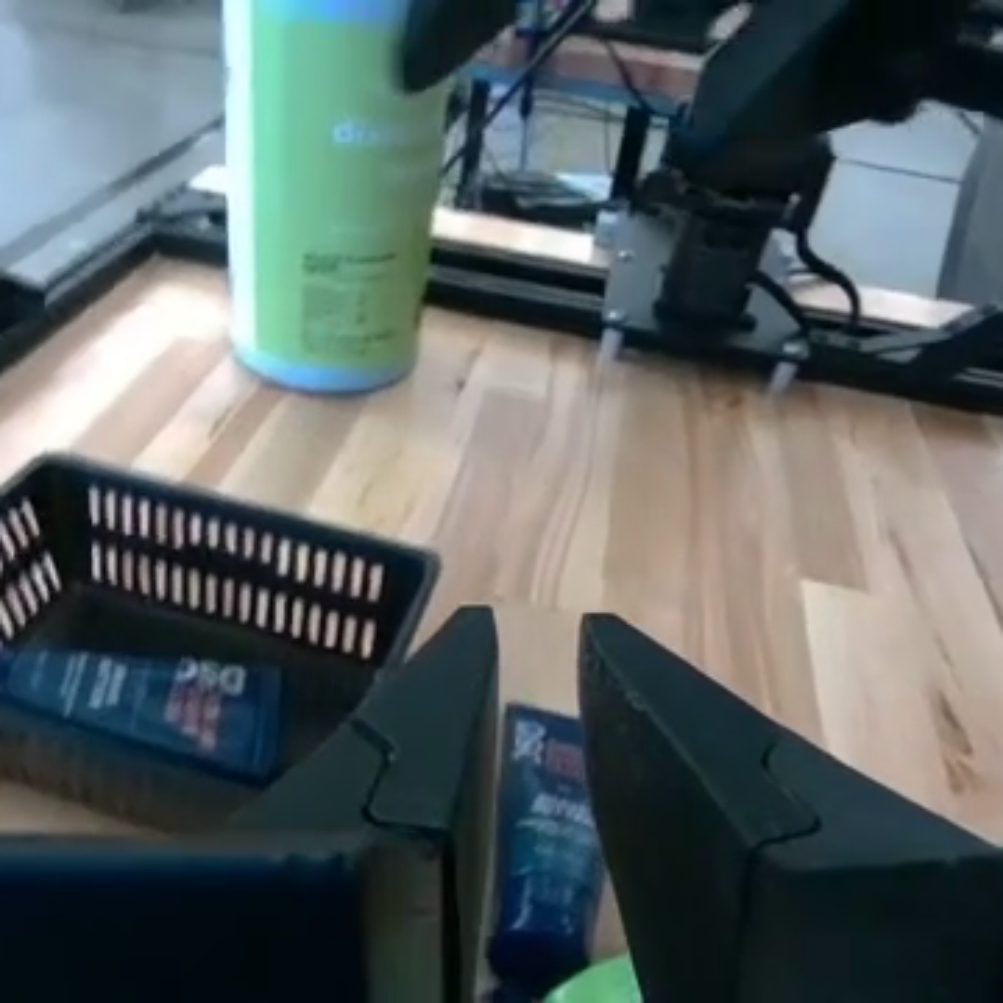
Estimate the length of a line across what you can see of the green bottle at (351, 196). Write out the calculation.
Physical size: about 10.2 cm
Edges: (229, 196), (436, 196)
Apparent size = 436 - 229 = 207 px
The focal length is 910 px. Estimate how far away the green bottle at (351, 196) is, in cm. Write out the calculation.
Distance from the camera = focal length * physical size / apparent size = 910 * 10.2 / 207 = 44.8 cm
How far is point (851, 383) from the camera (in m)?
0.560
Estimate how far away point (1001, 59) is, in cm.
20.1
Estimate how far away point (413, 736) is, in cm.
7.2
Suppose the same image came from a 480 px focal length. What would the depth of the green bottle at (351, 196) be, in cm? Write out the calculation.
Distance from the camera = focal length * physical size / apparent size = 480 * 10.2 / 207 = 23.7 cm
